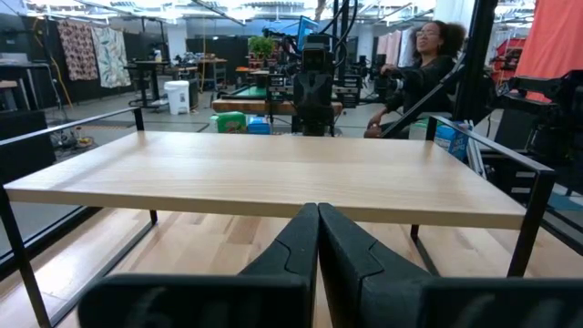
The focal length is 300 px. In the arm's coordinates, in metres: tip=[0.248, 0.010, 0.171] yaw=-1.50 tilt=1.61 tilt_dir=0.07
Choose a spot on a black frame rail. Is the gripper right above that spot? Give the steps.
Black frame rail: pixel (539, 186)
Going straight down, the gripper lands at: (317, 321)
Offset right in the picture ≈ 0.165 m
Offset up in the picture ≈ 0.098 m
Picture right, in the arm's axes = (cos(yaw), sin(yaw)) = (cos(-1.50), sin(-1.50)) = (0.071, -0.997)
Picture up, in the arm's axes = (-sin(yaw), cos(yaw)) = (0.997, 0.071)
Move = offset right × picture right + offset up × picture up = 0.165 × (0.071, -0.997) + 0.098 × (0.997, 0.071) = (0.109, -0.158) m
New position = tip + move = (0.248, 0.010) + (0.109, -0.158) = (0.357, -0.148) m
Length of the move = √(0.109² + (-0.158)²) = 0.192 m
Lined up (within 0.02 m)? 0.192 ≥ 0.02, so no
